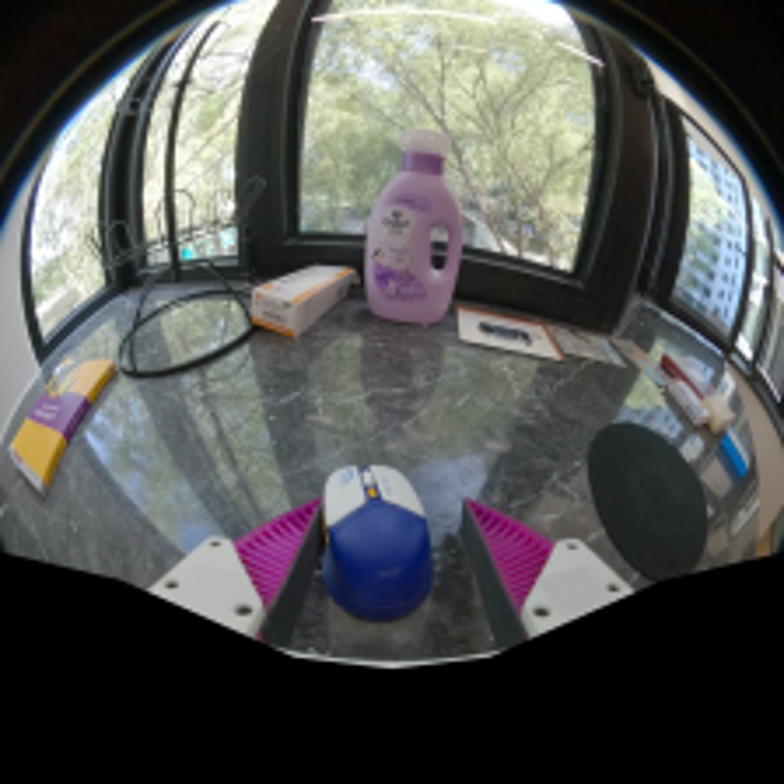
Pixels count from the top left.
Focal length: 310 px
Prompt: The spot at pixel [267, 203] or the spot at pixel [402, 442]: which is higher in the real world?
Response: spot at pixel [267, 203]

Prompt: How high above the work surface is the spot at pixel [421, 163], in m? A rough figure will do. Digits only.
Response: 0.22

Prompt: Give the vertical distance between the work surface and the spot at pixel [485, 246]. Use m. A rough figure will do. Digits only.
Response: 0.10

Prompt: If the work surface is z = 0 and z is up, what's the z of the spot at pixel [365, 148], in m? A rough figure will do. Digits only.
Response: 0.26

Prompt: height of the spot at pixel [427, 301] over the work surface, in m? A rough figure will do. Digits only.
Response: 0.04

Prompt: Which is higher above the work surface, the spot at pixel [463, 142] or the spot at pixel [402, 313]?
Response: spot at pixel [463, 142]

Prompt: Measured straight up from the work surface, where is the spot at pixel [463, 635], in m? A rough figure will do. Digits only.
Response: 0.00

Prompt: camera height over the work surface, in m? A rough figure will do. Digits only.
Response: 0.20

